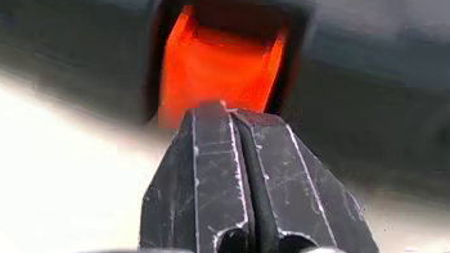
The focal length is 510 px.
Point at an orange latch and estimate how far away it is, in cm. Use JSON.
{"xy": [208, 66], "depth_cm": 11.5}
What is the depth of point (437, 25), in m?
0.112
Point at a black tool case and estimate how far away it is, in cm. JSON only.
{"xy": [440, 4], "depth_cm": 11.4}
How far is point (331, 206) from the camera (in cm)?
6.6
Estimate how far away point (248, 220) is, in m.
0.064
